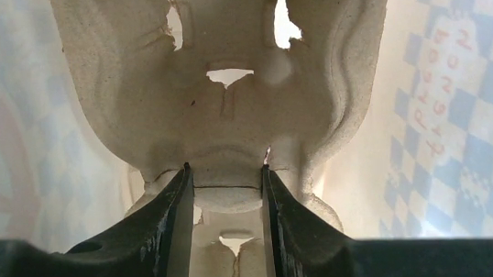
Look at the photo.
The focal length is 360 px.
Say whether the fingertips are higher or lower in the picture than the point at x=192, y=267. Higher.
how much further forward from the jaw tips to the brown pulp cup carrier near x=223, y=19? 53 mm.
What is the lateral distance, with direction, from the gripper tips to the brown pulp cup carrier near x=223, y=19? Left 2 mm.
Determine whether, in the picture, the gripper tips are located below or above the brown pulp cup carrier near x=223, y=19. Below.
